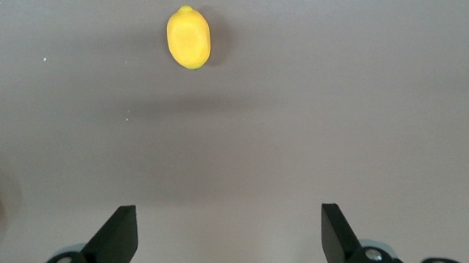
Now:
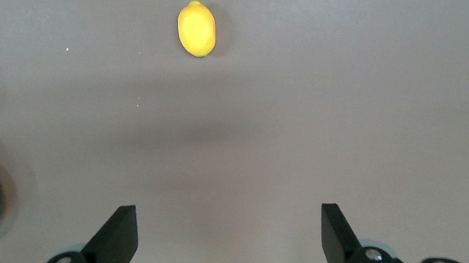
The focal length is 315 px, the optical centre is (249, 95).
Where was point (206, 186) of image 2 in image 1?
[205, 200]
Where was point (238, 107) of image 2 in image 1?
[237, 119]
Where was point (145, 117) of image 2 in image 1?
[136, 131]
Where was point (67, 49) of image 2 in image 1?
[45, 59]
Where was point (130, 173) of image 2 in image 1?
[123, 188]
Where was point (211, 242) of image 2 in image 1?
[211, 254]
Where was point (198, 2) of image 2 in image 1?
[189, 8]
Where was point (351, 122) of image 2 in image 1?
[361, 135]
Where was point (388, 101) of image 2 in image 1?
[402, 112]
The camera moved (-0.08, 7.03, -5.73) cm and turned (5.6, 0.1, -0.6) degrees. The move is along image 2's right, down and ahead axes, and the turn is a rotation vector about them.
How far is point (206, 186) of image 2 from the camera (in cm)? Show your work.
Same point in image 1: (205, 200)
Lens distortion: small
Without the rotation = (205, 200) rotated by (-5.6, -0.1, 0.6) degrees = (201, 235)
Shift in y = 235 - 186 = 49 px
Pixels from centre = 235 - 95 = 140 px
Depth = (focal length · move down - pixels from centre · move ahead) / shift = (315 · 7.03 - 140 · (-5.73)) / 49 = (2214.45 - (-802.2)) / 49 = 3016.65 / 49 = 61.6 cm
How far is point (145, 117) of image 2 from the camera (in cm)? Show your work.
Same point in image 1: (136, 131)
Lens distortion: small
Without the rotation = (136, 131) rotated by (-5.6, -0.1, 0.6) degrees = (133, 161)
Shift in y = 161 - 117 = 44 px
Pixels from centre = 161 - 95 = 66 px
Depth = (focal length · move down - pixels from centre · move ahead) / shift = (315 · 7.03 - 66 · (-5.73)) / 44 = (2214.45 - (-378.18)) / 44 = 2592.63 / 44 = 58.9 cm
